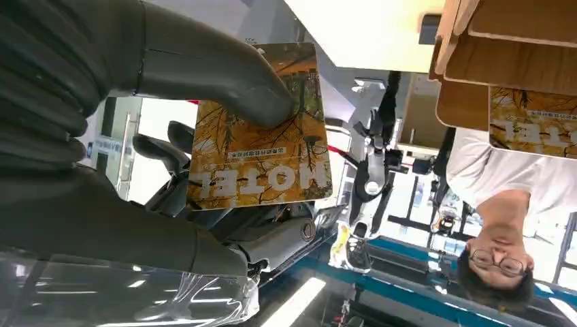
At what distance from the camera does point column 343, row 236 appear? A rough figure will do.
That's 216 cm.
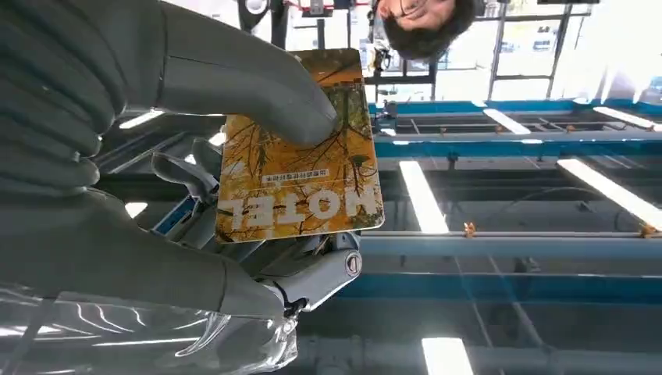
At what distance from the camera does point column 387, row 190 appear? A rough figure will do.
That's 372 cm.
